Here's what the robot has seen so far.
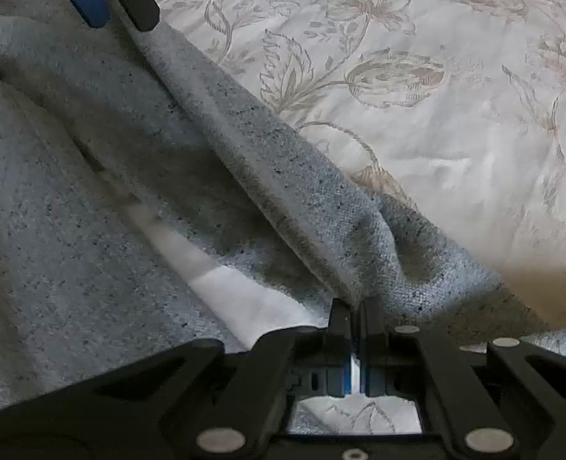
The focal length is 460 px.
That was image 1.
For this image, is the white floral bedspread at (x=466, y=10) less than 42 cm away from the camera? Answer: Yes.
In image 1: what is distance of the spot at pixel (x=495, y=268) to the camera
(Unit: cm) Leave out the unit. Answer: 18.9
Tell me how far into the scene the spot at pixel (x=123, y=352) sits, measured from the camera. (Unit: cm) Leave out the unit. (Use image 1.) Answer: 16.8
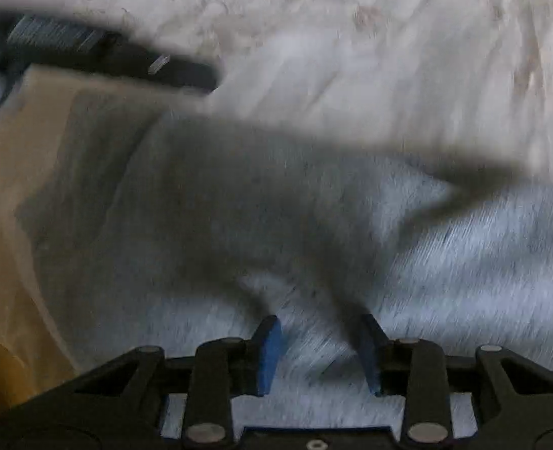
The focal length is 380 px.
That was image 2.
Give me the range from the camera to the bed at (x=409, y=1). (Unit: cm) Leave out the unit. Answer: 17.9
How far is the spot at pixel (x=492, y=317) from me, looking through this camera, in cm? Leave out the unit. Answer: 11.2
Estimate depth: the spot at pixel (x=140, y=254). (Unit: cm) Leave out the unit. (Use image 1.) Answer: 18.8
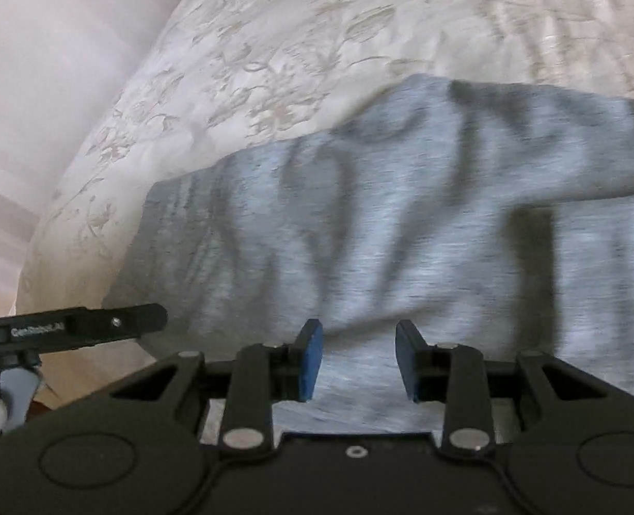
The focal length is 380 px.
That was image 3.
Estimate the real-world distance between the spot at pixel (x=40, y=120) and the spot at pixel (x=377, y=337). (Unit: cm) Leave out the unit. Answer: 143.0
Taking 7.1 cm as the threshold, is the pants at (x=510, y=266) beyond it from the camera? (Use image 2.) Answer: Yes.
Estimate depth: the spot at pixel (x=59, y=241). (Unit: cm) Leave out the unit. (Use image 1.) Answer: 19.2
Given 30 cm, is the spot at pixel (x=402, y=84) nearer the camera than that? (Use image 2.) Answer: Yes.
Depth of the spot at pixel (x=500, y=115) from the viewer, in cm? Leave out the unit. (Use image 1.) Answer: 22.4
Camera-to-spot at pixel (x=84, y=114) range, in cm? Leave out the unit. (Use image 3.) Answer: 119.1
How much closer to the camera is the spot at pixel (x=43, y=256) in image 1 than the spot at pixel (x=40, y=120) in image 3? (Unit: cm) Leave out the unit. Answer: 86.3
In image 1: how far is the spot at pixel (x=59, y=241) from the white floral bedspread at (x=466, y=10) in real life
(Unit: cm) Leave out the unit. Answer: 27.7
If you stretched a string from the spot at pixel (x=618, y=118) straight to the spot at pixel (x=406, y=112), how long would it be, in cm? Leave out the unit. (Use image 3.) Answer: 15.4
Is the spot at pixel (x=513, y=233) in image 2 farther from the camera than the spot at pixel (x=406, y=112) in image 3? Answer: No.
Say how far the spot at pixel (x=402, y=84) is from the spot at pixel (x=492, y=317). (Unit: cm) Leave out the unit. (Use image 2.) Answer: 11.7
